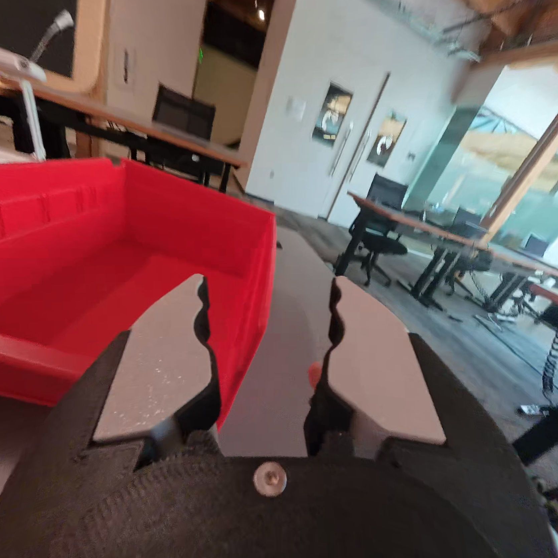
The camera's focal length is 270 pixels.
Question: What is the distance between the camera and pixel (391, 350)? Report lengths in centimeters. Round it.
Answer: Somewhere near 8cm.

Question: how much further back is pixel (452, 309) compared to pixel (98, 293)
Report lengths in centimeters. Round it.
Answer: 286cm, approximately.

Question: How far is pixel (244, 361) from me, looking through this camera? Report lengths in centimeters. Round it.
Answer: Pixel (244, 361) sits about 14cm away.

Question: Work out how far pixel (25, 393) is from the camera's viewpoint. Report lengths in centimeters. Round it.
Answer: Roughly 14cm from the viewpoint.

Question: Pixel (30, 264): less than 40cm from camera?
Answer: yes

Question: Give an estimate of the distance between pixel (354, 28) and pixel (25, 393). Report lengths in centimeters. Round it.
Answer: Around 537cm.

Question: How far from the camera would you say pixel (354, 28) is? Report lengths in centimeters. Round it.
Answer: 400cm.

